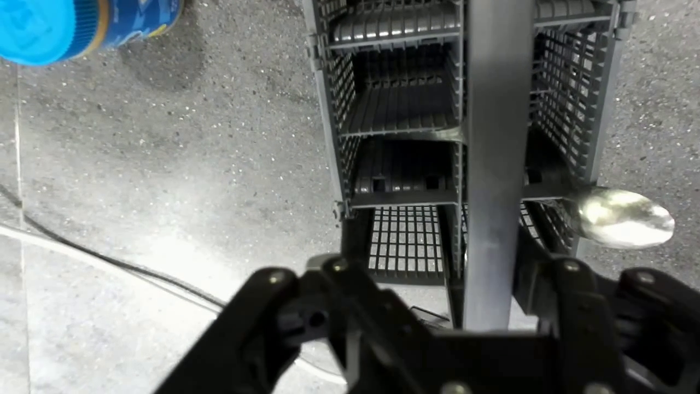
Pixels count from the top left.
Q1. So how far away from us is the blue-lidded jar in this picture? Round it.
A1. 9 inches

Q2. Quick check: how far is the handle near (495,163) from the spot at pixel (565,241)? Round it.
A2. 7 inches

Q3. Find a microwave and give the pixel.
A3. No microwave in view, so I can't say.

